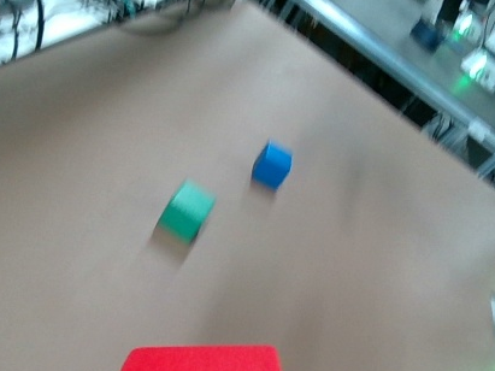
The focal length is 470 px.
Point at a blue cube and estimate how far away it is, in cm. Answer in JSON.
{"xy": [271, 169], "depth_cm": 76.5}
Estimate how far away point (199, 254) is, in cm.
61.1
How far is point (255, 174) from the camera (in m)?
0.776
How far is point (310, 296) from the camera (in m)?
0.667
